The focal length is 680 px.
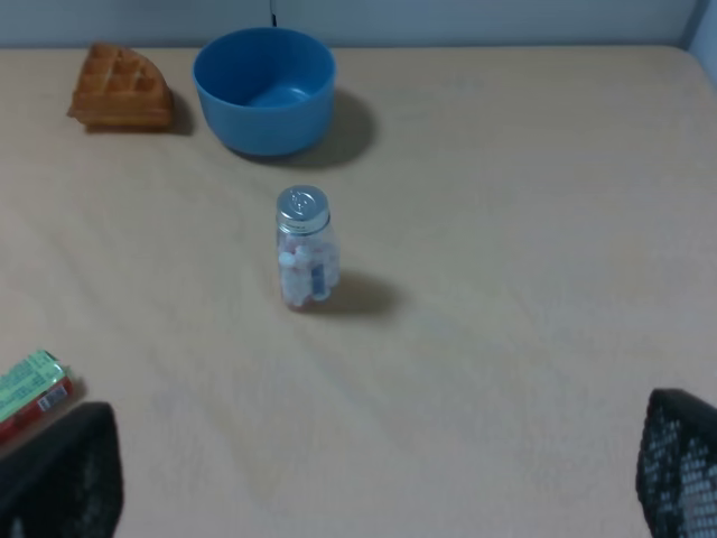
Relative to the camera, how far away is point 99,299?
464mm

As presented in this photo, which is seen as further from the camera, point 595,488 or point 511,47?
point 511,47

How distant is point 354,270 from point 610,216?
0.207 m

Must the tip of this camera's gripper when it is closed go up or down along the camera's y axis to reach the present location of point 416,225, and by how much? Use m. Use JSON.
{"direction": "up", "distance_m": 0.063}

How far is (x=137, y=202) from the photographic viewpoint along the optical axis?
52.2 centimetres

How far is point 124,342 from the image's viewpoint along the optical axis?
443 millimetres

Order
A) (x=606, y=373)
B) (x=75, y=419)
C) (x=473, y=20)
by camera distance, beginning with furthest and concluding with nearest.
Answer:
(x=473, y=20), (x=606, y=373), (x=75, y=419)

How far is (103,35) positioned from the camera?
648mm

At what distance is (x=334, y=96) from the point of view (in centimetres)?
61.4

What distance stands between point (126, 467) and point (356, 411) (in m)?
0.136

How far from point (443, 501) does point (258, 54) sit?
394 mm

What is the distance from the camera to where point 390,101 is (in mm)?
614

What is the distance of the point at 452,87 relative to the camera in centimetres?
62.9

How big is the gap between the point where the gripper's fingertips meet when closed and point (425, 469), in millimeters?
292

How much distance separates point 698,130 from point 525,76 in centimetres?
15.8

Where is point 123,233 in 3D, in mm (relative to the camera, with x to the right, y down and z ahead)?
(-173, -26, 502)

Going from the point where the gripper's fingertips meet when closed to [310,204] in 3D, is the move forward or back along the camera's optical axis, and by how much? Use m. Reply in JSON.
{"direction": "forward", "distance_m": 0.290}

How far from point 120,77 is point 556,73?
15.42 inches

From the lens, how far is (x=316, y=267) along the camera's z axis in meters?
0.435

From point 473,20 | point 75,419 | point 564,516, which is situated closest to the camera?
point 75,419

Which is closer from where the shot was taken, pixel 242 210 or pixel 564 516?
pixel 564 516

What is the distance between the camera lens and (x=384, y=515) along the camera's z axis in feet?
1.247

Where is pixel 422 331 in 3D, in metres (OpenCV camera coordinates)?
(0.042, 0.042, 0.458)

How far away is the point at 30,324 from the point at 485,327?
30.0 cm

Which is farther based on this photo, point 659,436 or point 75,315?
point 75,315

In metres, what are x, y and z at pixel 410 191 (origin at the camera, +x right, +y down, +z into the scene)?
(0.039, -0.062, 0.543)

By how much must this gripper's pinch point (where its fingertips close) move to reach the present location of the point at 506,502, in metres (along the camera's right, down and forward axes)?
(0.080, 0.102, 0.267)
